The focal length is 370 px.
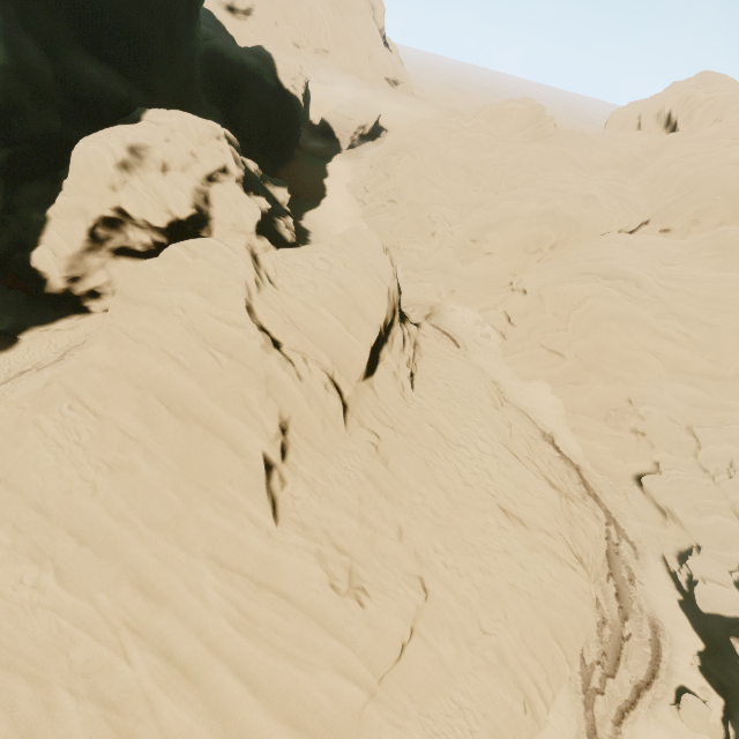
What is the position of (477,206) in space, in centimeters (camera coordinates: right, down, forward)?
(1132, -1713, 3875)

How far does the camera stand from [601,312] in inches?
1038

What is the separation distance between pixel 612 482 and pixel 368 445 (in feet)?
66.3

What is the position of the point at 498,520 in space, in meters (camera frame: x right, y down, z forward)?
(4.93, 5.77, 14.14)

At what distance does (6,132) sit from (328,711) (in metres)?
35.8

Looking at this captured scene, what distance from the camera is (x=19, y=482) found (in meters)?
11.2

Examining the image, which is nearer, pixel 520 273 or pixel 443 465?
pixel 443 465

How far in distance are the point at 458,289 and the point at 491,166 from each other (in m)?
13.6

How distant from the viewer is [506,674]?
35.6 ft

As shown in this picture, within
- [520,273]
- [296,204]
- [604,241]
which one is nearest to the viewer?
[604,241]

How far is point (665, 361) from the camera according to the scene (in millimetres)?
25375

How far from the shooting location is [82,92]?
28234 millimetres

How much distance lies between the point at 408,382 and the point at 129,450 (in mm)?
11503

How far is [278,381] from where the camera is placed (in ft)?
42.2

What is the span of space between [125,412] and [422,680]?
12084 millimetres

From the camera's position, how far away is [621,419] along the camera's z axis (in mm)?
25797

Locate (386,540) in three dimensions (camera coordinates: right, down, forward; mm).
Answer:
(547, 5601, 12070)

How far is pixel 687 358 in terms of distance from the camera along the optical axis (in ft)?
81.9

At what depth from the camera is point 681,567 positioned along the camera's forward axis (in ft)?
66.0

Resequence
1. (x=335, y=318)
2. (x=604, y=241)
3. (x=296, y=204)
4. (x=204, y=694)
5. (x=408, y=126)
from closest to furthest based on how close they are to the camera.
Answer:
(x=204, y=694) < (x=335, y=318) < (x=604, y=241) < (x=408, y=126) < (x=296, y=204)

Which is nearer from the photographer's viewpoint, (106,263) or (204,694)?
(204,694)

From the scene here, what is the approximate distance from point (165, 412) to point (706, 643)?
27.7 metres

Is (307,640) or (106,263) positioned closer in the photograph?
(307,640)
